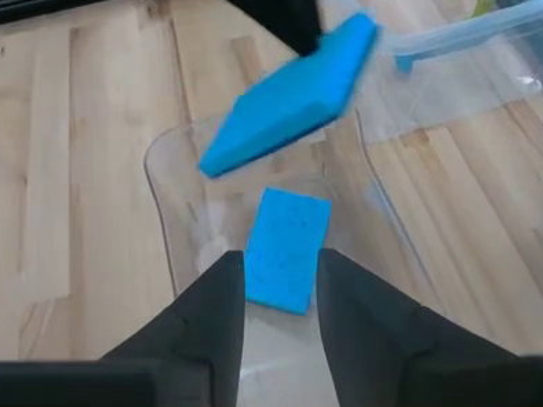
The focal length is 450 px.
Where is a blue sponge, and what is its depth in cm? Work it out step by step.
Position in the image: (288, 232)
Opposite edges: (270, 305), (297, 194)
Apparent span = sqrt((297 - 270)**2 + (305 - 194)**2) = 114 px
True span ~ 10.3 cm
Distance = focal length * true span / apparent span = 450 * 10.3 / 114 = 40.7 cm
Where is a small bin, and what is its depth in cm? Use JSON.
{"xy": [288, 403], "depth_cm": 34.2}
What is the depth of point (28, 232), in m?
0.44
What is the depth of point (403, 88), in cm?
38.3
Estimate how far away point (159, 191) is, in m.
0.45
